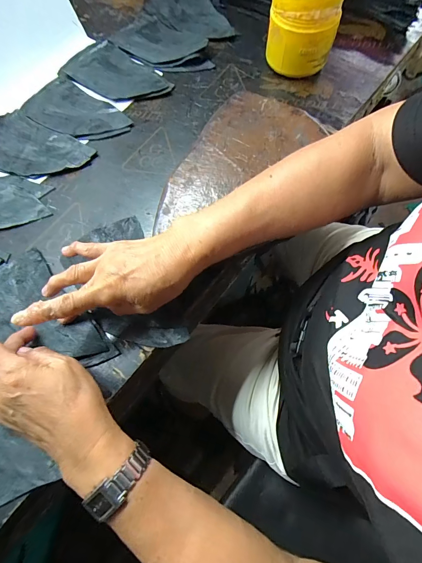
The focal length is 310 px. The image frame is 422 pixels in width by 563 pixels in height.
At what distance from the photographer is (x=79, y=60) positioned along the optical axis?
1.658ft

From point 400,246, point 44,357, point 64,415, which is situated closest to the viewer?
point 400,246

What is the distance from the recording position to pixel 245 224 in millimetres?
294

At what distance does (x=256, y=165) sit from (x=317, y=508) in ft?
1.604

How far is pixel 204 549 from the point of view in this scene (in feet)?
0.758

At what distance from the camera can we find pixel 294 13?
0.401 m

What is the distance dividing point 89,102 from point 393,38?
50.0 cm

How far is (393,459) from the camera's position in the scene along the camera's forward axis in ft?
0.563

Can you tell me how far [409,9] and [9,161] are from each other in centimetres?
64.7

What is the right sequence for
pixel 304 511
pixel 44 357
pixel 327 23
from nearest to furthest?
pixel 44 357, pixel 327 23, pixel 304 511

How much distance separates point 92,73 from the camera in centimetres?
48.9

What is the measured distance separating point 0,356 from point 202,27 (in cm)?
57.6

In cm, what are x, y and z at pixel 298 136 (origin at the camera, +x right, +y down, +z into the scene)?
(11.5, -19.1, 41.1)

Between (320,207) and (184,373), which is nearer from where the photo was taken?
(320,207)

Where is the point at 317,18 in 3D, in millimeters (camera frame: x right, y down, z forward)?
(136, -338, 402)

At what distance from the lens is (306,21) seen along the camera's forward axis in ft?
1.329

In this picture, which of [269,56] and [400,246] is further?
[269,56]

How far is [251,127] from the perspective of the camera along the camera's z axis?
42.3cm

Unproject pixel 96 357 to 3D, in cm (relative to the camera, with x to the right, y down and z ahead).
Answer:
(-11.9, 8.0, 32.7)

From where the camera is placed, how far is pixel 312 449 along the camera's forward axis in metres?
0.347

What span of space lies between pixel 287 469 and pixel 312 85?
550 mm

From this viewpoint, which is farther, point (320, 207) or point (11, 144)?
point (11, 144)

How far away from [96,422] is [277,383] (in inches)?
10.08
